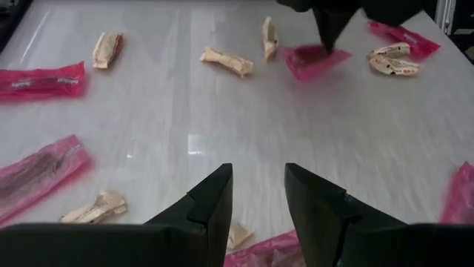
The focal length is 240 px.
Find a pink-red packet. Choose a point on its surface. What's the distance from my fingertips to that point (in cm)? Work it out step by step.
Where the fingertips would meet: at (261, 178), depth ≈ 11.0 cm
Pink-red packet: at (424, 47), depth ≈ 38.7 cm
Forward = object depth - fingertip depth = 38.7 - 11.0 = 27.7 cm
Right of the fingertips ≈ 29.1 cm
Down from the fingertips ≈ -16.3 cm
Distance = √(forward² + right² + down²) = √(27.7² + 29.1² + (-16.3)²) = 43.4 cm
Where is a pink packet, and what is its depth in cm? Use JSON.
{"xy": [30, 177], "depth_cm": 24.5}
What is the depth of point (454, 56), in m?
0.39
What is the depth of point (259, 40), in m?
0.39
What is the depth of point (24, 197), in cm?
23.5
